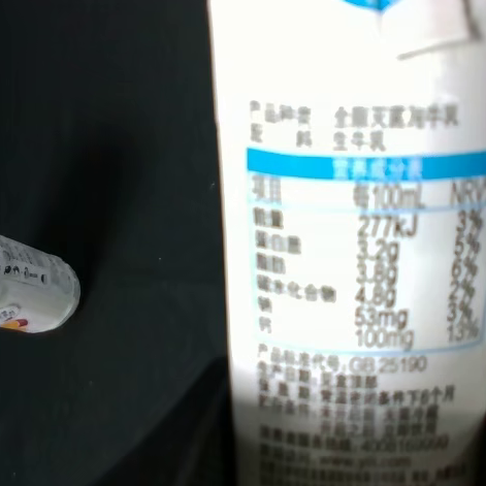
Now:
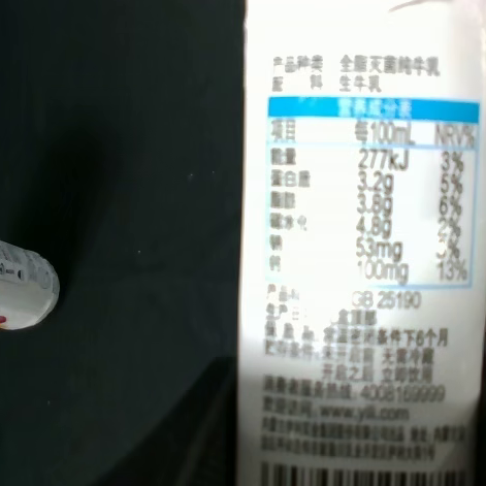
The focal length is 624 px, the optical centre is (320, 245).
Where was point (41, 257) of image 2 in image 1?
[64, 262]
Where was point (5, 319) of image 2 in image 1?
[27, 322]
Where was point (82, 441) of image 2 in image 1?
[96, 444]
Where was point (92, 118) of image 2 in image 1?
[118, 126]
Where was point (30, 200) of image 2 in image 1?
[54, 205]
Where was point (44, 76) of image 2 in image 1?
[73, 84]
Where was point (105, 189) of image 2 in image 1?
[128, 196]
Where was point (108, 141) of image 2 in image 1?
[133, 150]
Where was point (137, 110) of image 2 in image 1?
[162, 120]
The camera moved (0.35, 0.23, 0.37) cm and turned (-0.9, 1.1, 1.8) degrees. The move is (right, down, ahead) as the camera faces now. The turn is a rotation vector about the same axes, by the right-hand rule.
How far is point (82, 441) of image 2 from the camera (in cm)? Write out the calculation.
In image 1: (96, 444)
Lens distortion: small
With the camera's turn undone = (96, 444) rotated by (0.9, -1.1, -1.8) degrees = (90, 442)
Shift in x = 90 - 82 = 8 px, too small to triangulate
Estimated depth ≈ 37.1 cm
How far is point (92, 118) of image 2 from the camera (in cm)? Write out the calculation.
In image 1: (118, 126)
Lens distortion: small
With the camera's turn undone = (118, 126) rotated by (0.9, -1.1, -1.8) degrees = (100, 122)
Shift in x = 100 - 92 = 8 px, too small to triangulate
Estimated depth ≈ 41.1 cm
